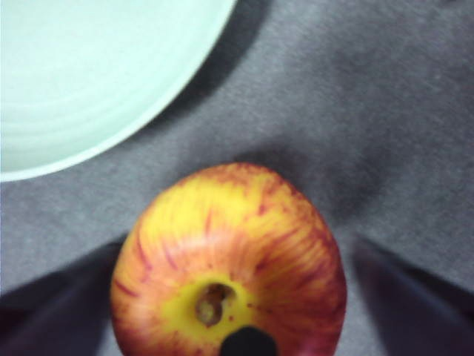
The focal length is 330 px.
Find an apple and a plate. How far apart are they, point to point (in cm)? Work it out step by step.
Apple: at (230, 245), depth ~ 8.2 cm
Plate: at (81, 73), depth ~ 14.0 cm
Offset across the image ~ 8.8 cm
Depth offset = 14.0 - 8.2 = 5.8 cm
Straight-line distance = sqrt(offset across the image**2 + depth offset**2) = sqrt(8.8**2 + 5.8**2) = 10.5 cm
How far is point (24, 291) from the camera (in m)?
0.09
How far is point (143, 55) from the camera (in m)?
0.14
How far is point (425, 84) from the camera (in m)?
0.14
